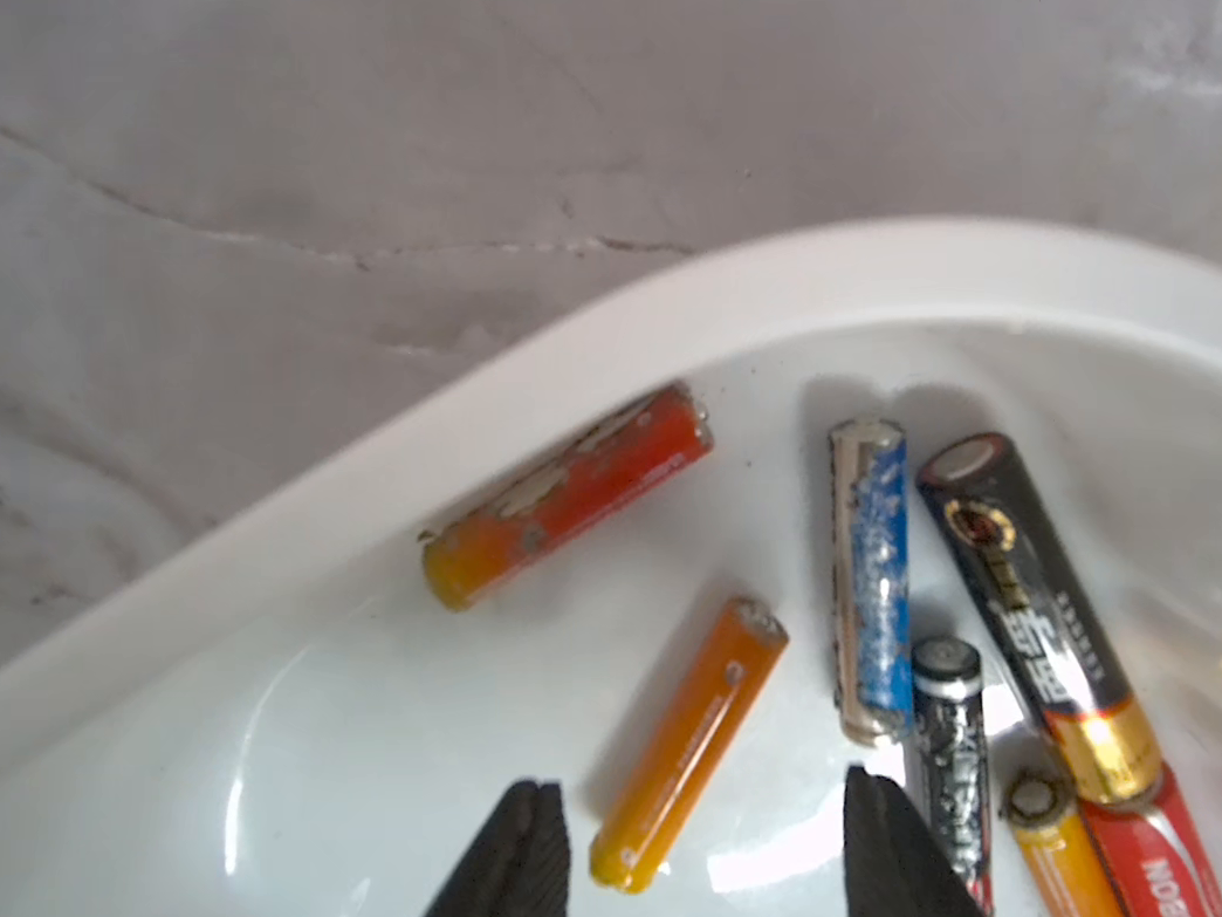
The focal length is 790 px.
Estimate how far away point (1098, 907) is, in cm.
11.7
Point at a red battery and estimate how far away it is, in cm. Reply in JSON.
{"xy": [1147, 837], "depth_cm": 11.2}
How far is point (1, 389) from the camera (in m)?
0.116
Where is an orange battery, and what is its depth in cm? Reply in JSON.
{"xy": [741, 648], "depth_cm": 11.7}
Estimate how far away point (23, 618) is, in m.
0.122
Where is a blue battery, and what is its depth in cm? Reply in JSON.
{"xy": [866, 443], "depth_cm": 11.0}
